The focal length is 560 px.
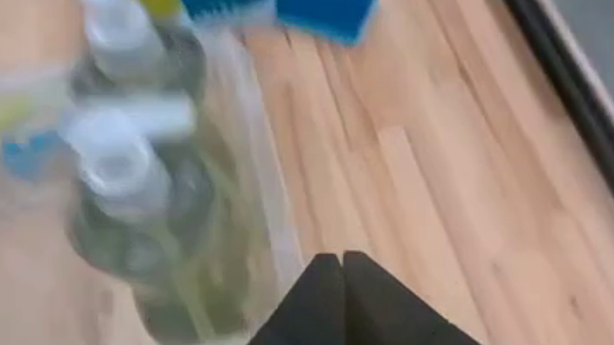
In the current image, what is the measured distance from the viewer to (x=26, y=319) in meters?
0.392

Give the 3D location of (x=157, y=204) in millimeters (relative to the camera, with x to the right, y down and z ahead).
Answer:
(-55, 12, 204)

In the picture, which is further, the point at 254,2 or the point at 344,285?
the point at 254,2

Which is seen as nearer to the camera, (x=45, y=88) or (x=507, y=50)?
(x=45, y=88)

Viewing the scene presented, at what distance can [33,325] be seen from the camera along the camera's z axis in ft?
1.282

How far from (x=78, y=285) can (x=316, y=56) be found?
275 mm

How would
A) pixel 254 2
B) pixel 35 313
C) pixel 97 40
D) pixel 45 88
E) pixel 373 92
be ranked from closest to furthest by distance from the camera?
pixel 97 40, pixel 45 88, pixel 254 2, pixel 35 313, pixel 373 92

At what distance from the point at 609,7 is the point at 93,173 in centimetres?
178.0

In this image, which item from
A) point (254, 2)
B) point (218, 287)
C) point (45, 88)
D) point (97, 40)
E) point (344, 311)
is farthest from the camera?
point (254, 2)

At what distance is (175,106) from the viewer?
17.6 centimetres

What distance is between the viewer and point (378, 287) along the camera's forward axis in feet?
0.288

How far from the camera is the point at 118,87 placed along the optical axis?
0.233 metres

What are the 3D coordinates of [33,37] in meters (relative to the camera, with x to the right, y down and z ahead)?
(-0.261, -0.129, 0.523)

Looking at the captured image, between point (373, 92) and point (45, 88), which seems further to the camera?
point (373, 92)

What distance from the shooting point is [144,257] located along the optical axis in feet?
0.685

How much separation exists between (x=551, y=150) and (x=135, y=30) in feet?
1.141

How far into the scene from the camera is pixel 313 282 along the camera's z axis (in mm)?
90

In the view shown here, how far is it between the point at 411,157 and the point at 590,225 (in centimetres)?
14.0

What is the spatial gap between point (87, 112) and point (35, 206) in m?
0.303

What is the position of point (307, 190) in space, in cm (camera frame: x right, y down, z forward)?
(0.0, 1.4, 43.7)

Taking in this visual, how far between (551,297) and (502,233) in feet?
0.179

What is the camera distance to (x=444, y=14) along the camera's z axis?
520mm

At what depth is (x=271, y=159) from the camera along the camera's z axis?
0.925ft
